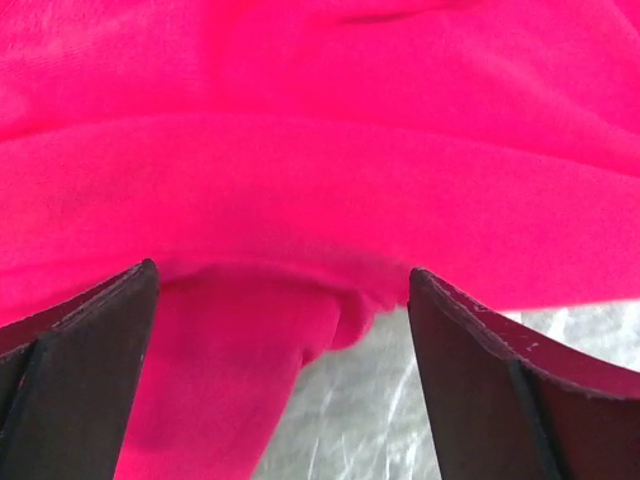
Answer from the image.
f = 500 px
What forward distance along the approach axis separates the fingertips from the magenta cloth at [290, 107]?
a) 3.9 cm
b) 8.4 cm
c) 1.8 cm

b)

